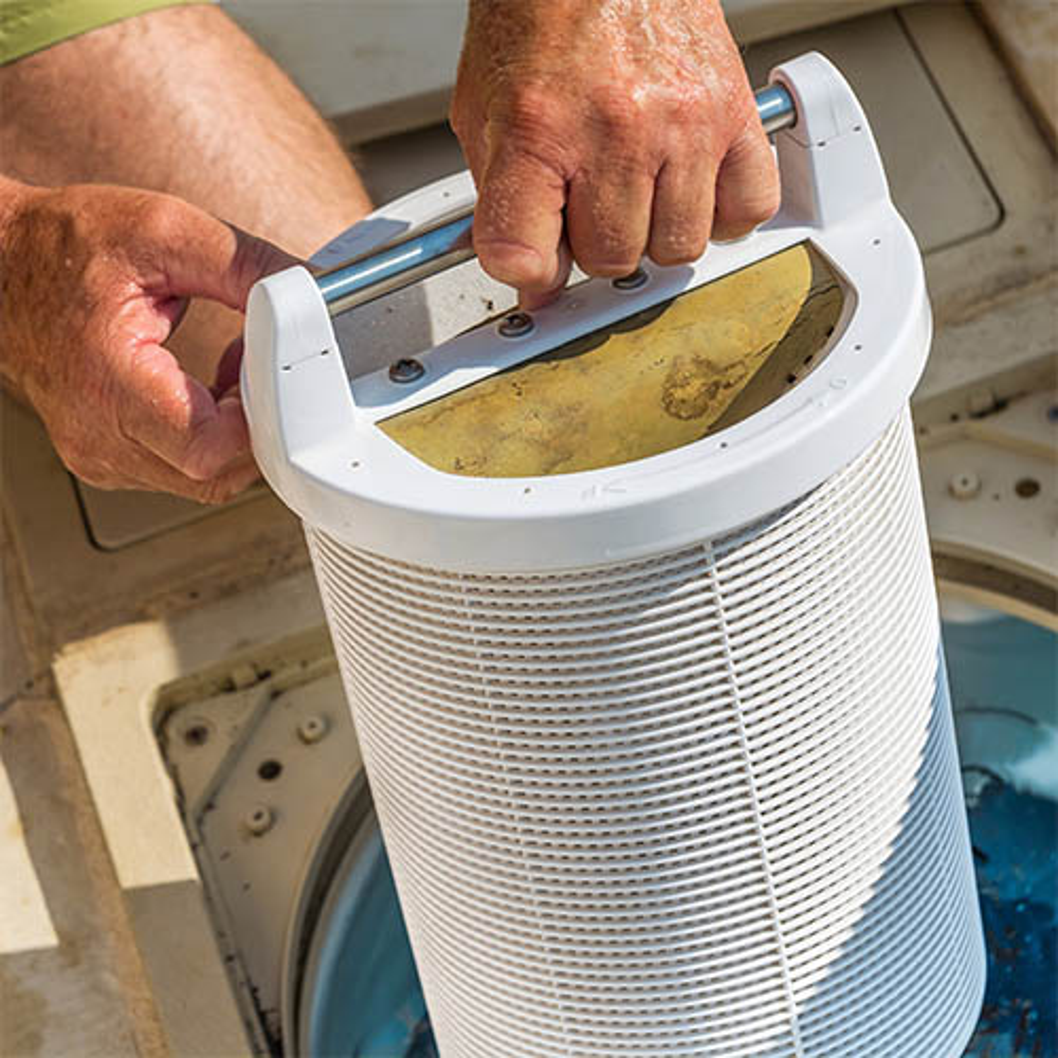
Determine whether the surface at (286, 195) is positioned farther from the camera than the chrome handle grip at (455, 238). yes
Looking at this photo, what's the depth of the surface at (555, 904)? 88.8 cm
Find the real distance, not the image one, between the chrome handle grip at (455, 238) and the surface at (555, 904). 20.5 cm
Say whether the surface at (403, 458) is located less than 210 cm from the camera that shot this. yes
